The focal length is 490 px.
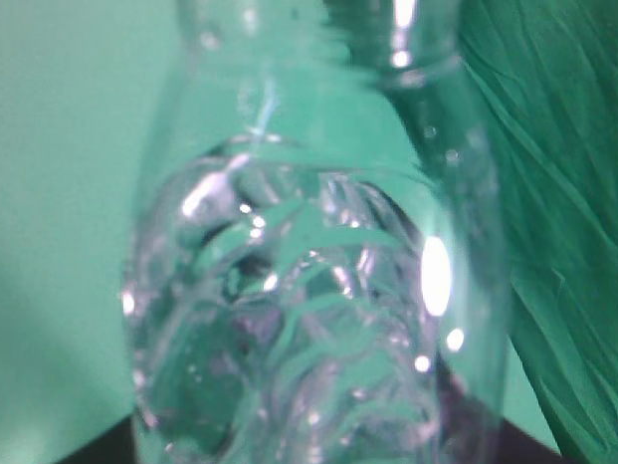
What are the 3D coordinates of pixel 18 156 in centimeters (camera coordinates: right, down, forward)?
(-12.3, -3.2, 20.9)

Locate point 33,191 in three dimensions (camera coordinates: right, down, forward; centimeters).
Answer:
(-11.5, -1.7, 20.7)

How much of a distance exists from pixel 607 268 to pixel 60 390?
0.359m

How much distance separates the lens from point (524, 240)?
0.398 meters

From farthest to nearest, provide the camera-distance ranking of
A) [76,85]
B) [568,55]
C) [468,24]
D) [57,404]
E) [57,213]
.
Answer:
[468,24] → [568,55] → [76,85] → [57,213] → [57,404]

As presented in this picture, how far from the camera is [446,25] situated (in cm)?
40.5

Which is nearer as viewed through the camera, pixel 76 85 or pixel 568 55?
pixel 76 85

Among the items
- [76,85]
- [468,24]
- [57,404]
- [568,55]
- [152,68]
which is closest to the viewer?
[57,404]

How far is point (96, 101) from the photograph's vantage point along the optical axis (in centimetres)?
24.3

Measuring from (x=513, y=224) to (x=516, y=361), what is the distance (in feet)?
0.356

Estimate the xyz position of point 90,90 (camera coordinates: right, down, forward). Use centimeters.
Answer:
(-10.9, -7.1, 24.3)

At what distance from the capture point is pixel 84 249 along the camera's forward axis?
0.693 feet

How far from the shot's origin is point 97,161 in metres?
0.231

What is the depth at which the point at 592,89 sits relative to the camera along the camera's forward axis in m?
0.350

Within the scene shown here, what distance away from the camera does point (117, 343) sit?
0.206 metres

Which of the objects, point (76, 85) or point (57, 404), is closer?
point (57, 404)

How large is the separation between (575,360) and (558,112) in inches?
7.56

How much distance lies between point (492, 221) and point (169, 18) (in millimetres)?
284

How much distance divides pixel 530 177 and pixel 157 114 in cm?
28.7

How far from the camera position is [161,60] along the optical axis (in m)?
0.281

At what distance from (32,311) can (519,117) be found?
1.172 ft

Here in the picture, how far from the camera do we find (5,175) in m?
0.202
